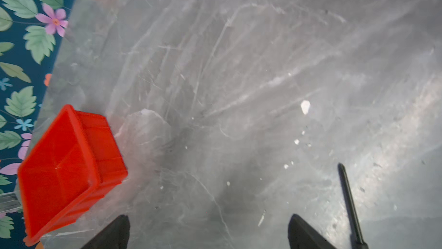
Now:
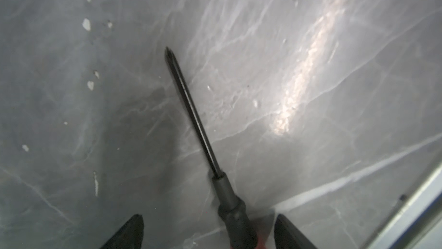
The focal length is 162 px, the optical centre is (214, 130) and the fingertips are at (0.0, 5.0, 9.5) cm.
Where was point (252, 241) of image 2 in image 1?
out of view
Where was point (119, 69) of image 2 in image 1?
[306, 164]
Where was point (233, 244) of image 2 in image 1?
out of view
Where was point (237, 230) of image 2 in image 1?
out of view
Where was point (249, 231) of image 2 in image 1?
out of view
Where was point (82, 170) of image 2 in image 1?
[256, 206]
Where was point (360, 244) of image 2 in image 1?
out of view
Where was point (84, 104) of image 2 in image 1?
[277, 173]
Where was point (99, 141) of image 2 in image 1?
[277, 194]
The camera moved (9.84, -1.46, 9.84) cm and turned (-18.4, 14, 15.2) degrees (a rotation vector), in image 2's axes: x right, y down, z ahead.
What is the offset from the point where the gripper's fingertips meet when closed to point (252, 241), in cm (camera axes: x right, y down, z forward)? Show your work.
Match in image 1: out of view, so can't triangulate
Estimated depth ≈ 9.1 cm
Right of the camera ≈ 2.2 cm
Down from the camera ≈ 5.8 cm
From the fingertips = (right, down, depth) − fingertips = (2.2, 5.8, 9.1) − (0.0, 5.0, 9.5) = (2.2, 0.8, -0.4) cm
Between the fingers? maybe
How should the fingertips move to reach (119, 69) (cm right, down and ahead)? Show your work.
Match in image 1: (306, 164)
Lens distortion: small
Corrected for the turn = (306, 164) rotated by (18.4, -14, -15.2) degrees = (258, 93)
Shift in x = 258 − 119 = 139 px
Pixels from centre = 258 − 214 = 44 px
Depth = (focal length × move right − pixels from centre × move ahead) / shift = (162 × 9.84 − 44 × 9.84) / 139 = (1594.08 − 432.96) / 139 = 1161.12 / 139 = 8.4 cm
Right of the camera ≈ -4.9 cm
Down from the camera ≈ -2.9 cm
From the fingertips = (right, down, depth) − fingertips = (-4.9, -2.9, 8.4) − (0.0, 5.0, 9.5) = (-4.9, -7.9, -1.1) cm
Between the fingers? no
